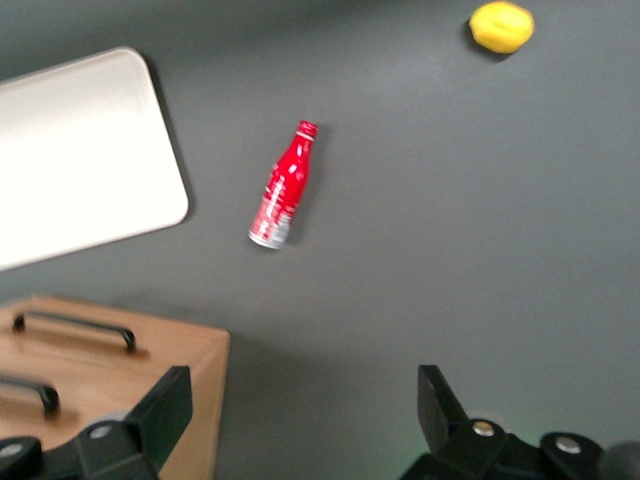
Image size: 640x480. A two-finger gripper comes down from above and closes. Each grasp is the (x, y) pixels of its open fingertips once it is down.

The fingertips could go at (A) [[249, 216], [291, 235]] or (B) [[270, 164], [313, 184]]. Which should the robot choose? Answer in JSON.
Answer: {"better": "B", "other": "off_balance"}

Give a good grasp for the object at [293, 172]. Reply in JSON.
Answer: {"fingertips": [[265, 176], [310, 194]]}

